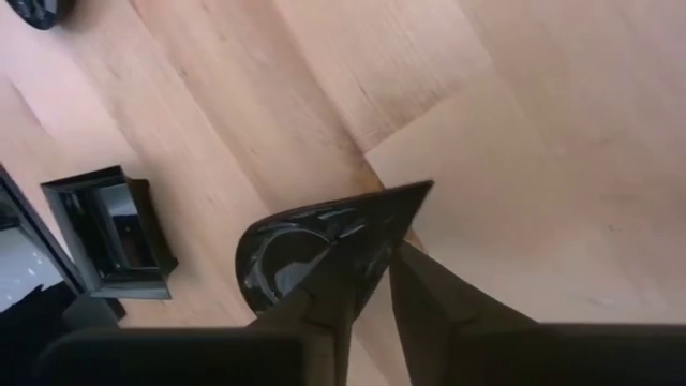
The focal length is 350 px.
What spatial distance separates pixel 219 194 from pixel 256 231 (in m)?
0.031

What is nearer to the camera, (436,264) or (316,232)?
(436,264)

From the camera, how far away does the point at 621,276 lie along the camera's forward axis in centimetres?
9.1

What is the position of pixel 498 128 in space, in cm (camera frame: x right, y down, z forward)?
(4.2, -1.8, 9.2)

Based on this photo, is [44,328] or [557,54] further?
[44,328]

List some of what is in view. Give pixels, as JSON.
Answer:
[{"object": "teardrop plate", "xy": [321, 252]}]

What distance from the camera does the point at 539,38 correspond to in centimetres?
8.3

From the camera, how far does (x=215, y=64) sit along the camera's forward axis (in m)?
0.122

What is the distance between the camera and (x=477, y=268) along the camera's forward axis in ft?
0.347

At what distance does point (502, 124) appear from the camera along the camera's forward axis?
0.302ft

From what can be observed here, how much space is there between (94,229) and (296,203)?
10.6 cm

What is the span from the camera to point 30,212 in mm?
200

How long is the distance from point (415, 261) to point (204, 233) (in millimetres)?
98

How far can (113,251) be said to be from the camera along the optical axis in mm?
160

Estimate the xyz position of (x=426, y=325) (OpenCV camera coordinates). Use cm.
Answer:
(1.8, 2.7, 7.3)

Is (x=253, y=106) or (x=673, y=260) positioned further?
(x=253, y=106)

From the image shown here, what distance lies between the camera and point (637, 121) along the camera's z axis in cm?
8.1

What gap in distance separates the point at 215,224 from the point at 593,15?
0.138m
